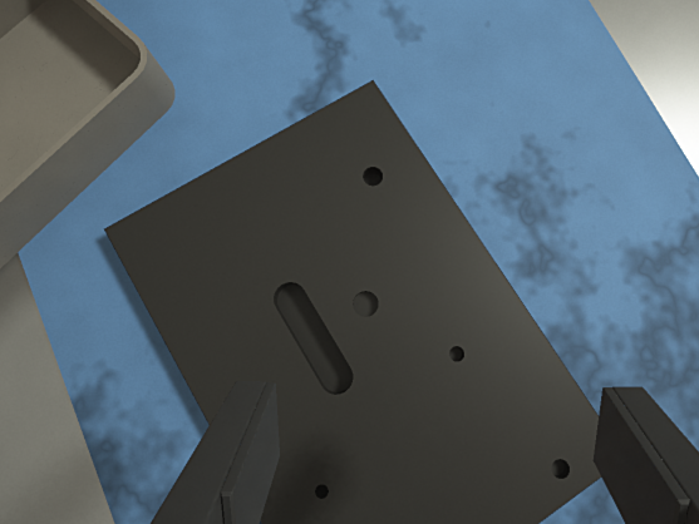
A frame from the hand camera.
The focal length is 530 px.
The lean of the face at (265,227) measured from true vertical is 90 degrees.
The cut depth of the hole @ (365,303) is 0.5 centimetres.
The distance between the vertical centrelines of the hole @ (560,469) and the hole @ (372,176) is 14.6 centimetres.
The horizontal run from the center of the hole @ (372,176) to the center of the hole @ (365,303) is 5.7 centimetres.
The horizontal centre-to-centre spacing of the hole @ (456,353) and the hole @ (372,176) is 8.6 centimetres.
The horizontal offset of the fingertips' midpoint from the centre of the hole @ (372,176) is 9.1 centimetres.
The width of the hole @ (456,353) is 0.6 centimetres.
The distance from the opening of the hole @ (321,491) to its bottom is 1.1 centimetres.
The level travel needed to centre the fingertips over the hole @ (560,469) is 7.2 centimetres.
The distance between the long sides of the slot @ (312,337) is 1.4 centimetres.
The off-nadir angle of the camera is 8 degrees.
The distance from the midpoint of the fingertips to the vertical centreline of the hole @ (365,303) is 3.7 centimetres.
